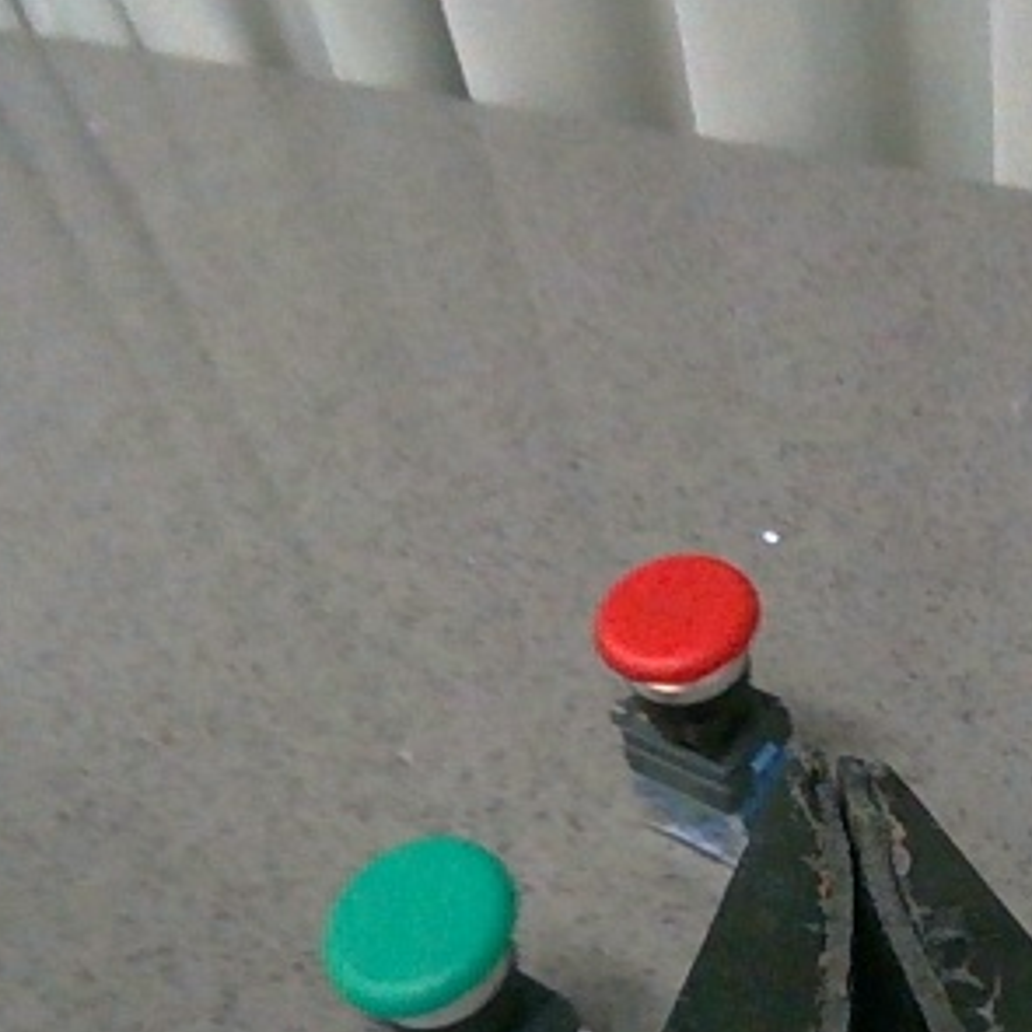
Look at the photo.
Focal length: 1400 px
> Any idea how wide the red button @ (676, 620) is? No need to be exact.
4 cm
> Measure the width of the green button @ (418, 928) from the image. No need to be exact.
4 cm
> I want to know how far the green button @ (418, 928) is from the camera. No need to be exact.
26 cm
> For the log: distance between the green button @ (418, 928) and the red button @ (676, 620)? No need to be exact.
9 cm
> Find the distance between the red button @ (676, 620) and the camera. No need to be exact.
32 cm
